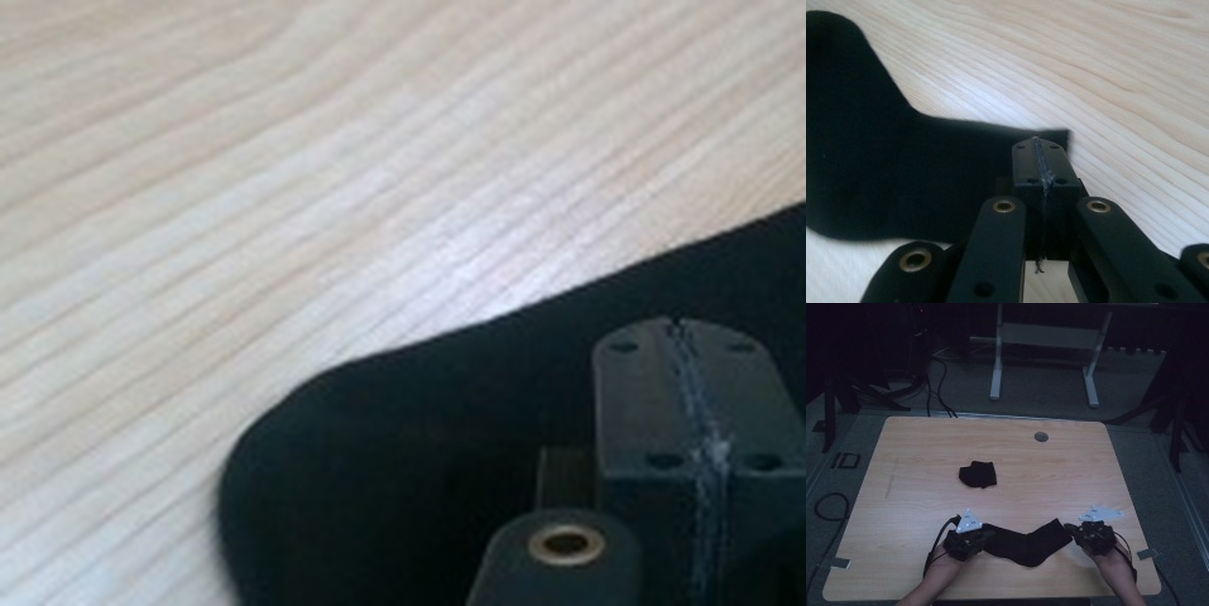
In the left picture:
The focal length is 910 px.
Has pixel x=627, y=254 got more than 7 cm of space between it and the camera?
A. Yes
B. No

A

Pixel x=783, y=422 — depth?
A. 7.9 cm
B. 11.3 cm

A

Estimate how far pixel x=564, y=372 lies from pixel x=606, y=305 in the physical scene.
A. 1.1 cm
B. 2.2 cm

B

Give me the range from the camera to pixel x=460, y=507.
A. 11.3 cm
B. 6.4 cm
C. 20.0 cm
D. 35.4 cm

A

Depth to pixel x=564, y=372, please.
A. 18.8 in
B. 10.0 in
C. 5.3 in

C

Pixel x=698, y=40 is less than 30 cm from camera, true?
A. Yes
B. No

A

